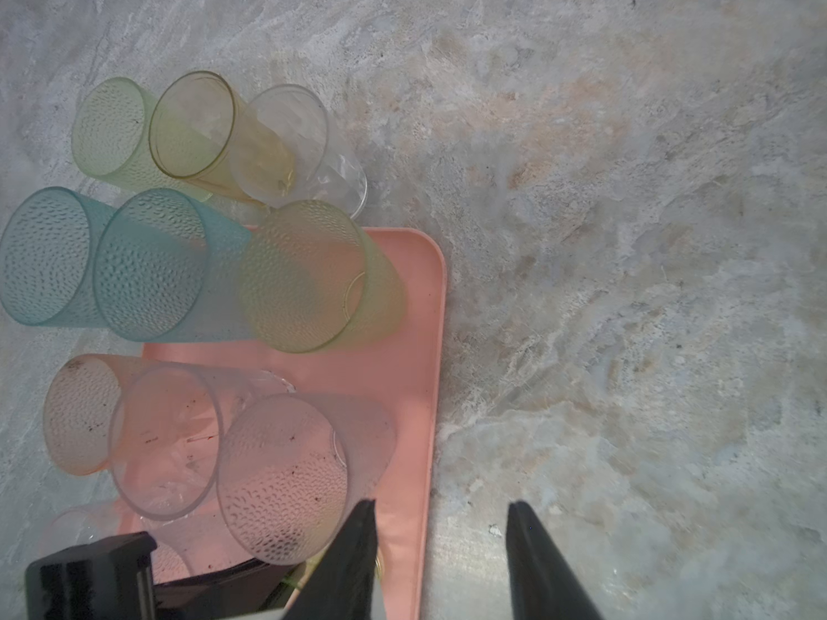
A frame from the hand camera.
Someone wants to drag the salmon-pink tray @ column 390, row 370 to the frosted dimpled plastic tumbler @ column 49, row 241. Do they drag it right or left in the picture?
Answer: Left.
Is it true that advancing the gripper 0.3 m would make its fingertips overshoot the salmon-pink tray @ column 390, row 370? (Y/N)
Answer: Y.
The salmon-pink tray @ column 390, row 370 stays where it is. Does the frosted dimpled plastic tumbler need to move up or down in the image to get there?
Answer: Down.
